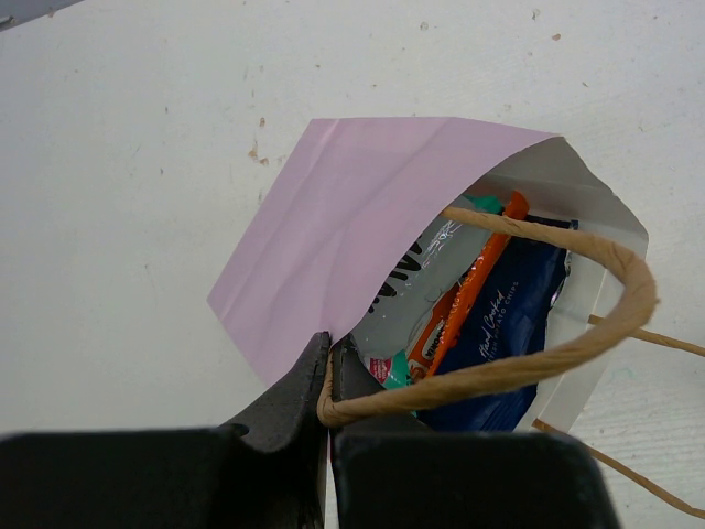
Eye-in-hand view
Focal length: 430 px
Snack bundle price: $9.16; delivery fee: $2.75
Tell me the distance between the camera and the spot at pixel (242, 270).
323 millimeters
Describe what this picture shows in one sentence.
A gripper holds the twisted handle of a pale pink paper bag with several snack packets inside, on a scuffed white surface.
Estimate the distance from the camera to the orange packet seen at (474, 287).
217 millimeters
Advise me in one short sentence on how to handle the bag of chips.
Grip it gently by the edge so the chips inside don't get crushed.
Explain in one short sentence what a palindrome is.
A palindrome is a word or phrase that reads the same forwards and backwards.
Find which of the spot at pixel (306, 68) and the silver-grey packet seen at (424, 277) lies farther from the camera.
the spot at pixel (306, 68)
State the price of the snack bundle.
$9.16
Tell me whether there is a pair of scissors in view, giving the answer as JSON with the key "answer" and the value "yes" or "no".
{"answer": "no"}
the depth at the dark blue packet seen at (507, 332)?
221 millimeters
